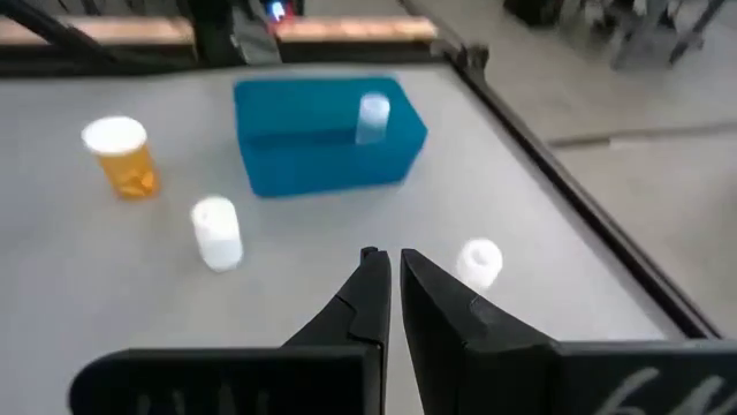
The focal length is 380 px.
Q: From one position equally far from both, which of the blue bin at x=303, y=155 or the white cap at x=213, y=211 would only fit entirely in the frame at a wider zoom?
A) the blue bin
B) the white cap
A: A
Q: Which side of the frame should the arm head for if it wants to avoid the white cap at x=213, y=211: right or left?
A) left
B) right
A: B
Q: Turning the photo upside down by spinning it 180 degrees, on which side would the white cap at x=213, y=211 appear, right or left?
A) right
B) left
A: A
